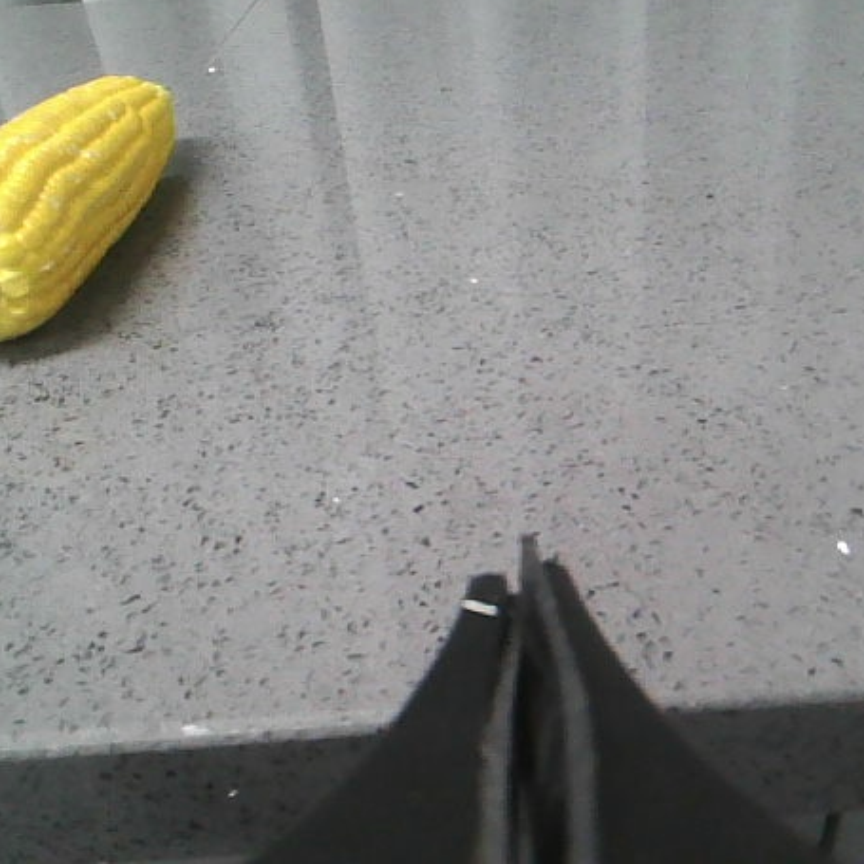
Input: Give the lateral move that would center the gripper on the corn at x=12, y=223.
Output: For the corn at x=12, y=223: 141 mm to the left.
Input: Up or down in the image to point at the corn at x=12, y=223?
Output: Shift up.
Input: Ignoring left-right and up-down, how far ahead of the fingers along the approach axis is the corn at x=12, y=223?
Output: Looks like 161 mm.
